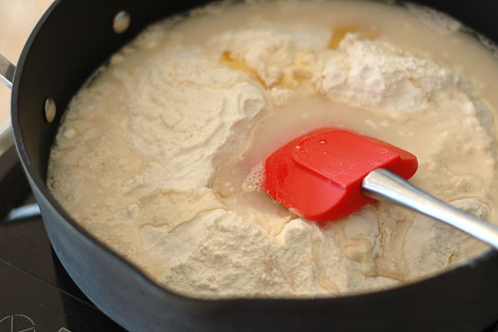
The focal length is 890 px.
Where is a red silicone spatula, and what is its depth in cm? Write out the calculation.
Pixel: (330, 171)
Edge pixels: (263, 186), (413, 154)
Size in the image = √((413 - 263)² + (186 - 154)²) = 153 px
Actual size ≈ 8.5 cm
Distance = focal length × actual size / size in the image = 890 × 8.5 / 153 = 49.4 cm
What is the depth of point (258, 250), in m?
0.46
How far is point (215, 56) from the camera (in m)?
0.60
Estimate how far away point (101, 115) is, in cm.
56.6
